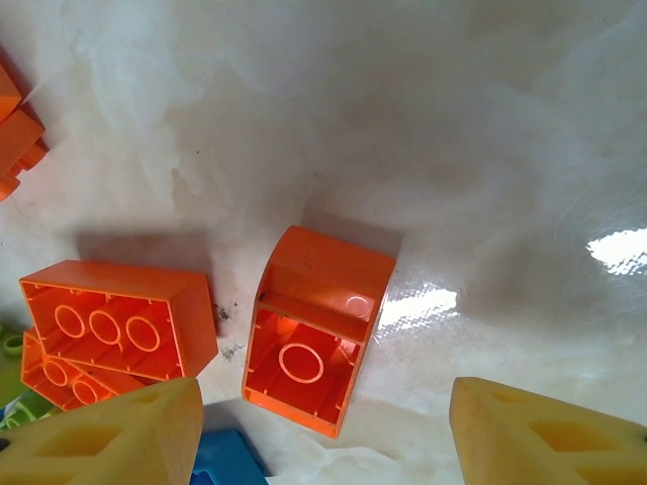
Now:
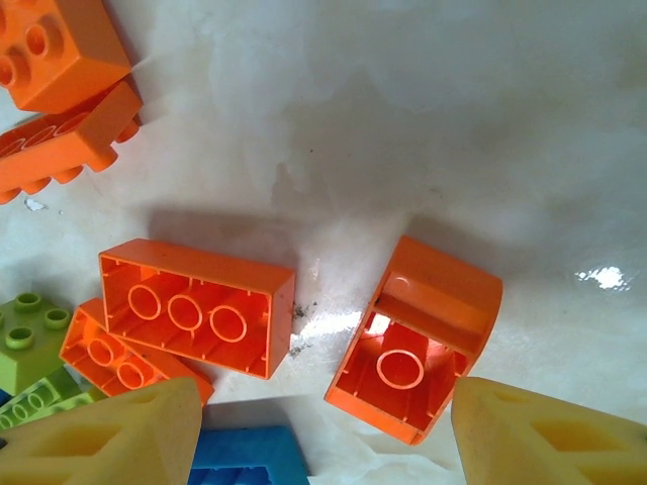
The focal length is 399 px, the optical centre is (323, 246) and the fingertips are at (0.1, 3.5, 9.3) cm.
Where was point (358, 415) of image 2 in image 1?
[278, 413]
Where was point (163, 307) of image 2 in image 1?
[86, 325]
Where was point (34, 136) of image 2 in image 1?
out of view
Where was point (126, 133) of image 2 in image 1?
[31, 160]
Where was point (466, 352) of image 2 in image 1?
[355, 340]
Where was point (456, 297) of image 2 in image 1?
[338, 284]
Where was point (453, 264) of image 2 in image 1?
[343, 249]
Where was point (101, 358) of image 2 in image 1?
[57, 378]
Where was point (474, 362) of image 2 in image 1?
[364, 349]
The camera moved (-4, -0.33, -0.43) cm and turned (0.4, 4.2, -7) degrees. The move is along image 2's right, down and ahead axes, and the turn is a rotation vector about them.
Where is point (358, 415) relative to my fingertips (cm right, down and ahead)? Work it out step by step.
In image 1: (278, 413)
Lens distortion: small
With the camera's turn undone = (278, 413) rotated by (-0.4, -4.2, 7) degrees = (227, 410)
Disparity in x = 227 - 358 = -131 px
Pixels from centre = 227 - 323 = -96 px
Depth = (focal length · move right - pixels from centre · move ahead) / disparity = (399 · (-4) - (-96) · (-0.43)) / (-131) = (-1596 - 41.28) / (-131) = -1637.28 / (-131) = 12.5 cm
Right of the camera = (x - centre x) · depth / focal length = (358 - 323) · 12.5 / 399 = 1.1 cm
Down from the camera = (y - centre y) · depth / focal length = (415 - 246) · 12.5 / 399 = 5.3 cm
From the fingertips = (right, down, depth) - fingertips = (1.1, 5.3, 12.5) - (0.1, 3.5, 9.3) = (1.0, 1.8, 3.2) cm
Would closing now pinch that exact spot? no
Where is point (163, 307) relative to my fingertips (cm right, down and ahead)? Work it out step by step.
In image 1: (86, 325)
Lens distortion: small
With the camera's turn undone = (86, 325) rotated by (-0.4, -4.2, 7) degrees = (36, 299)
Disparity in x = 36 - 163 = -127 px
Pixels from centre = 36 - 323 = -287 px
Depth = (focal length · move right - pixels from centre · move ahead) / disparity = (399 · (-4) - (-287) · (-0.43)) / (-127) = (-1596 - 123.41) / (-127) = -1719.41 / (-127) = 13.5 cm
Right of the camera = (x - centre x) · depth / focal length = (163 - 323) · 13.5 / 399 = -5.4 cm
Down from the camera = (y - centre y) · depth / focal length = (307 - 246) · 13.5 / 399 = 2.1 cm
From the fingertips = (right, down, depth) - fingertips = (-5.4, 2.1, 13.5) - (0.1, 3.5, 9.3) = (-5.5, -1.4, 4.2) cm
Would closing now pinch that exact spot? no
